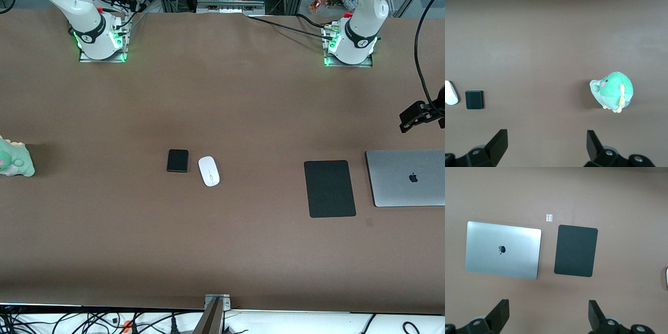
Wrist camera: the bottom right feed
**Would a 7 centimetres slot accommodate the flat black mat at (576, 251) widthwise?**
No.

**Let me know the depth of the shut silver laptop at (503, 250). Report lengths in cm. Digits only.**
56.0

